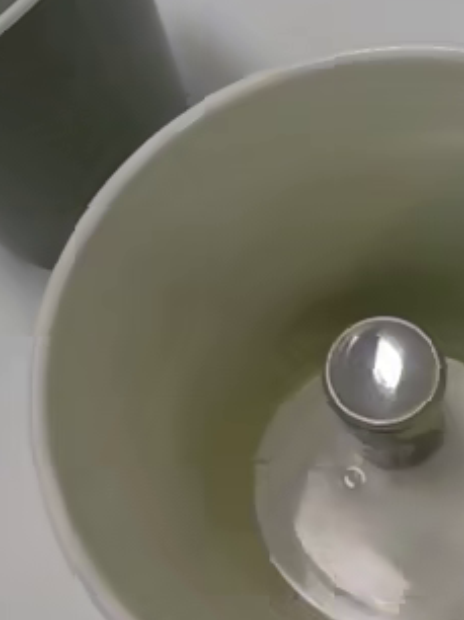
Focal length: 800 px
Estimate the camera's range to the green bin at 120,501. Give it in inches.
10.7 inches

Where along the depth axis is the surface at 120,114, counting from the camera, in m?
0.416 meters

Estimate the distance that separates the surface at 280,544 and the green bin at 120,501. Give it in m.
0.166 meters

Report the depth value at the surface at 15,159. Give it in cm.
39.4 centimeters

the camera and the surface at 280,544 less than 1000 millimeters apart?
yes

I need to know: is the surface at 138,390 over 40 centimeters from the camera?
no

